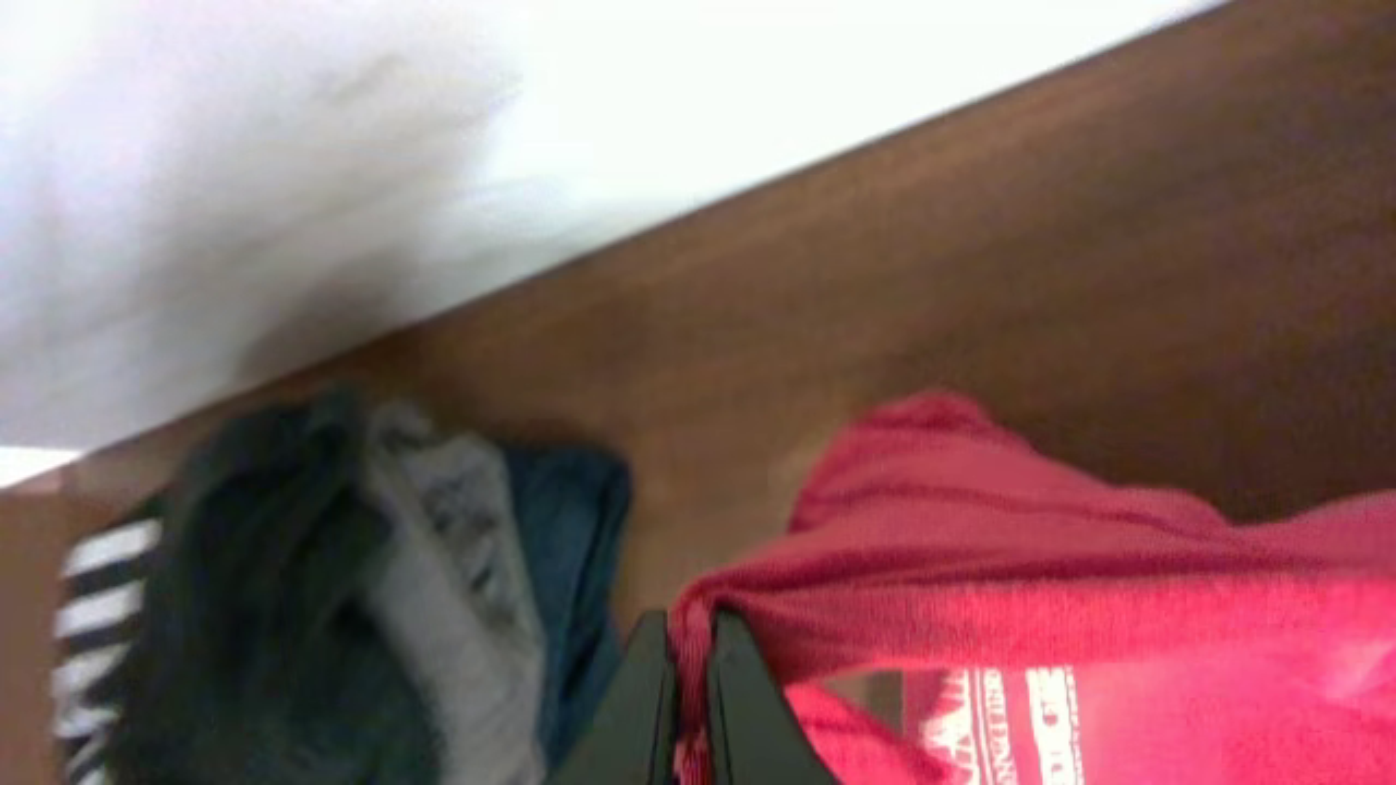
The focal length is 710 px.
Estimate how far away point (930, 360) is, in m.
0.33
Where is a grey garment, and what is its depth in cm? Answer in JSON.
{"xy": [452, 611], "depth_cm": 30.6}
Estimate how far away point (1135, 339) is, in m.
0.29
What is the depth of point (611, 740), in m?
0.06
